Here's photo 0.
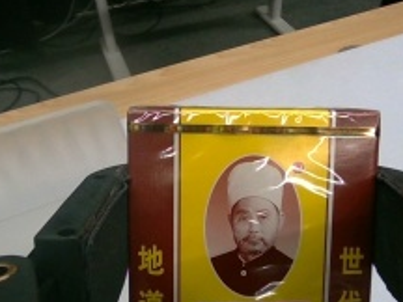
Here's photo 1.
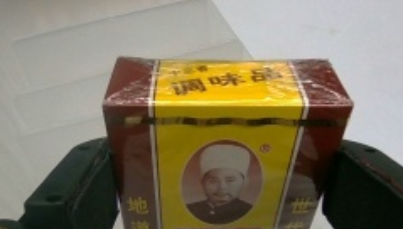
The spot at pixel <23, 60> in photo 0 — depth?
66.3 inches.
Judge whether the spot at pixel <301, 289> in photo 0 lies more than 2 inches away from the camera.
Yes.
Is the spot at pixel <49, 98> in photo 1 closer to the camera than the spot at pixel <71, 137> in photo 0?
Yes.
